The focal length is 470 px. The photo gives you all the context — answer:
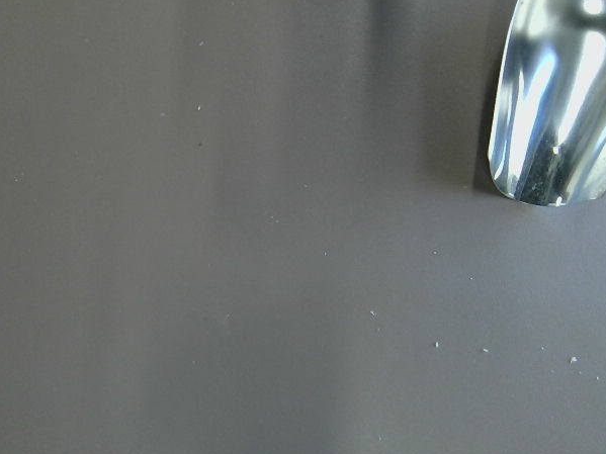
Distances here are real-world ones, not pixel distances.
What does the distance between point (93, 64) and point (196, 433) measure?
24.7 centimetres

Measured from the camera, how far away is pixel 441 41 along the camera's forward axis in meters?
0.295

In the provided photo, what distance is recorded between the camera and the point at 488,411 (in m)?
0.282

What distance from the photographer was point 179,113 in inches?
11.92

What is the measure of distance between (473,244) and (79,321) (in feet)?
0.829

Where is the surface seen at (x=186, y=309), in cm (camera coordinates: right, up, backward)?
(-7.3, -5.2, -29.6)

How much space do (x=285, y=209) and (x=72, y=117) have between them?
0.503ft

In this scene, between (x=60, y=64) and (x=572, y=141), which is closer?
(x=572, y=141)

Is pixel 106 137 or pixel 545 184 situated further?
pixel 106 137

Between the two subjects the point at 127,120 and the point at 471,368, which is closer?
the point at 471,368

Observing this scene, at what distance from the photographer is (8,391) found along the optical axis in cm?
30.0

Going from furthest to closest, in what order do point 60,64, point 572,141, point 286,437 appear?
1. point 60,64
2. point 286,437
3. point 572,141

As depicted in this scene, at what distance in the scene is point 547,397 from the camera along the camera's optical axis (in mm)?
280

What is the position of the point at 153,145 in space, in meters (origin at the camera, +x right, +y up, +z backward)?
(-0.097, 0.053, -0.303)

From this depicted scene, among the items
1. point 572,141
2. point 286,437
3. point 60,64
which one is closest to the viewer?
point 572,141

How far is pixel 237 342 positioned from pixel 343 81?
7.01 inches

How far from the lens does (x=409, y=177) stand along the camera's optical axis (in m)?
0.292

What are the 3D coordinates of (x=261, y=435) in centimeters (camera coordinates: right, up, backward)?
(-2.5, -12.8, -28.9)

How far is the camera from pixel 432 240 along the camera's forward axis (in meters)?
0.289

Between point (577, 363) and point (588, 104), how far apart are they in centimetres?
15.3

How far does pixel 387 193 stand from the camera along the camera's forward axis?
29.2 cm

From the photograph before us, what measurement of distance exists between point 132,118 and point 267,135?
0.090 metres

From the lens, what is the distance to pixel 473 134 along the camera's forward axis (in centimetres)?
29.1
